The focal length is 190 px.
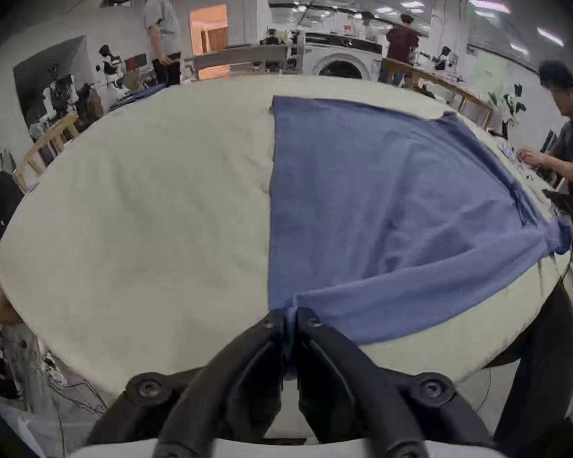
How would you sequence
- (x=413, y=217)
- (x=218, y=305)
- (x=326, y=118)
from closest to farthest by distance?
1. (x=218, y=305)
2. (x=413, y=217)
3. (x=326, y=118)

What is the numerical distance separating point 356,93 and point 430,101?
68.8cm

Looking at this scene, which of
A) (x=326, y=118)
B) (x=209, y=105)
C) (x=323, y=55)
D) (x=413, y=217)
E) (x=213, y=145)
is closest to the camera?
(x=413, y=217)

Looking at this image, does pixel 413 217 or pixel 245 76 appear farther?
pixel 245 76

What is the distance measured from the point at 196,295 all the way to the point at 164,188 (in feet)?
0.436

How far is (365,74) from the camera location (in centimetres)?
105.6

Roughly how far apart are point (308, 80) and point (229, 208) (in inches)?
30.23

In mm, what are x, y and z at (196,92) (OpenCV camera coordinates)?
(-316, -475, 515)

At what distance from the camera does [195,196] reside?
18.2cm

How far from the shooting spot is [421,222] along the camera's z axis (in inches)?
7.62

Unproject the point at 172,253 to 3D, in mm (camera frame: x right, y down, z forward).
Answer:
(-97, 22, 147)

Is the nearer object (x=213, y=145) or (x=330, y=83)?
(x=213, y=145)

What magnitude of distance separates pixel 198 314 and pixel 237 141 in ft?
0.727

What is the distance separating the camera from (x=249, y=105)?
1.180 ft

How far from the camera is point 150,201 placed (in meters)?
0.177

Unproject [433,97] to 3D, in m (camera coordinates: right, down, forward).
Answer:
(3.037, -2.702, 2.581)

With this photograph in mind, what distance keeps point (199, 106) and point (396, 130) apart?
1.436ft

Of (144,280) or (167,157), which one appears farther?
(167,157)

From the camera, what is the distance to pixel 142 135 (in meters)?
0.291

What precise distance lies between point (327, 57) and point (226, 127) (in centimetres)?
129.7

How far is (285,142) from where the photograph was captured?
0.251 metres

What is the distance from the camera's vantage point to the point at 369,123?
0.297 m

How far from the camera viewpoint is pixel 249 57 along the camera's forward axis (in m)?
1.045
